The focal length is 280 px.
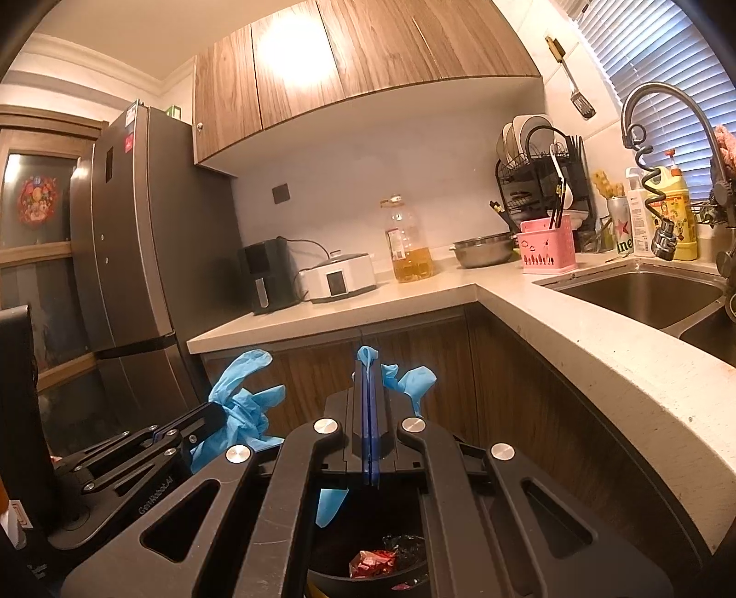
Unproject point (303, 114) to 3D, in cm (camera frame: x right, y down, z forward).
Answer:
(-23.7, -70.8, 89.7)

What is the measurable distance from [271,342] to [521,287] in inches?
27.83

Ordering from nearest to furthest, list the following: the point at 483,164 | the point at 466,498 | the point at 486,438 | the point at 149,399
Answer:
the point at 466,498 → the point at 486,438 → the point at 149,399 → the point at 483,164

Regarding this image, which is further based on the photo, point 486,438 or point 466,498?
point 486,438

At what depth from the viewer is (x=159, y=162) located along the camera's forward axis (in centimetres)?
79.5

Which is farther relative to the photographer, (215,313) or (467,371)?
(215,313)

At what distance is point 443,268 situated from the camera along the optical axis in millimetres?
1222

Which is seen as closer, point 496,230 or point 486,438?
point 486,438

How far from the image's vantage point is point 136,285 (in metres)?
0.740

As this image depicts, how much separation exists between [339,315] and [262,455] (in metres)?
0.705

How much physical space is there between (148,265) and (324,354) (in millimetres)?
674

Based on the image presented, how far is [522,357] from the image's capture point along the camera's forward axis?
0.477m

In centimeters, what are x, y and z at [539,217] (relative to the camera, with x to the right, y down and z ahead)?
(71.0, -34.4, 97.7)

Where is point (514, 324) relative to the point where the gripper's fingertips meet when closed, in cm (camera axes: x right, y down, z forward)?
(24.1, 0.2, 29.2)

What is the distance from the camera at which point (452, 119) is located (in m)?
1.120

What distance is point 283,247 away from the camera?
3.969 feet

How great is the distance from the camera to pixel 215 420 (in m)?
0.153

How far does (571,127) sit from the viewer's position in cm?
70.5

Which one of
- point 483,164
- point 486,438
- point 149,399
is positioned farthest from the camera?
point 483,164

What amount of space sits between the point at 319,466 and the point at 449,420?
0.839 meters

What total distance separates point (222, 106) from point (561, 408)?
1.484 m

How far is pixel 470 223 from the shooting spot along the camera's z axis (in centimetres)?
120.7

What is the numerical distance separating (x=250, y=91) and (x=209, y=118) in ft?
0.747

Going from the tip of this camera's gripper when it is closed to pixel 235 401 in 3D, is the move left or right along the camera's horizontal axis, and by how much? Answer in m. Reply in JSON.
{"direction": "left", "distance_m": 0.090}

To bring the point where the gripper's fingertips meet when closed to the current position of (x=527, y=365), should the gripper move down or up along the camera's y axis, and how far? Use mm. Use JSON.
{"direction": "down", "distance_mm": 81}

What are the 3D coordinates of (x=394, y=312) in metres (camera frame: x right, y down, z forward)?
(0.075, 0.030, 0.750)

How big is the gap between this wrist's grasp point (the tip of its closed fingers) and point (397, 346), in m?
0.666
